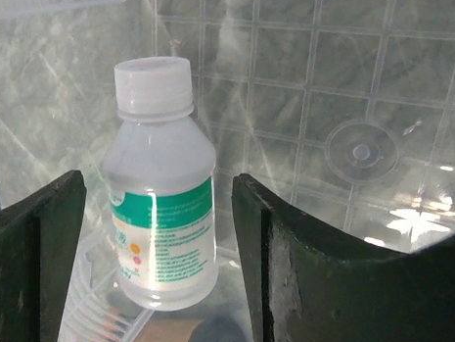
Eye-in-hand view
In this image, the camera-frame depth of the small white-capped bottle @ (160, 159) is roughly 14 centimetres.
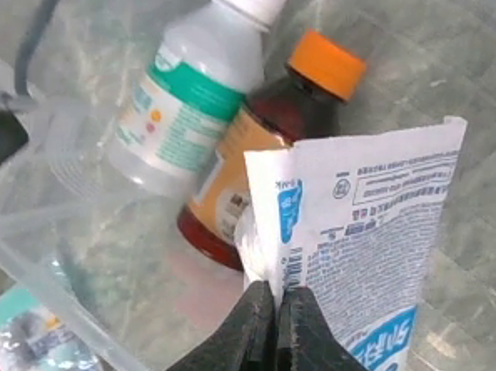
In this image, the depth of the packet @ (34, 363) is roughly 34 centimetres.
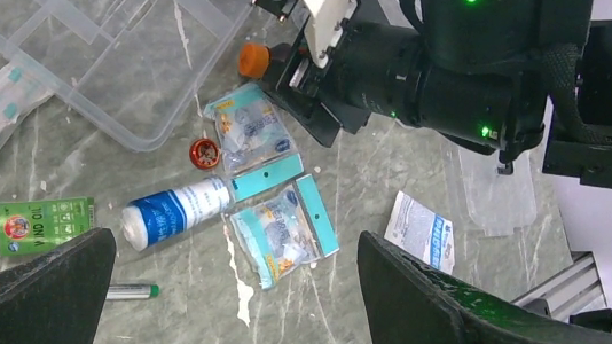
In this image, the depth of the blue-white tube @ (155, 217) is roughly 32 centimetres.
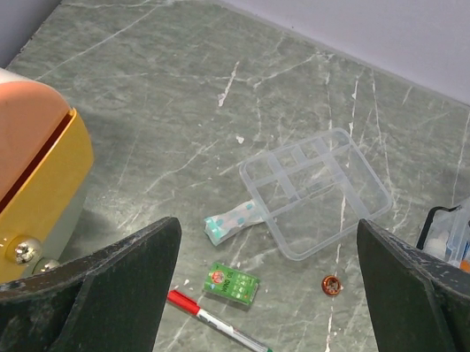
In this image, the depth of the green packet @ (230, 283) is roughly 41 centimetres.
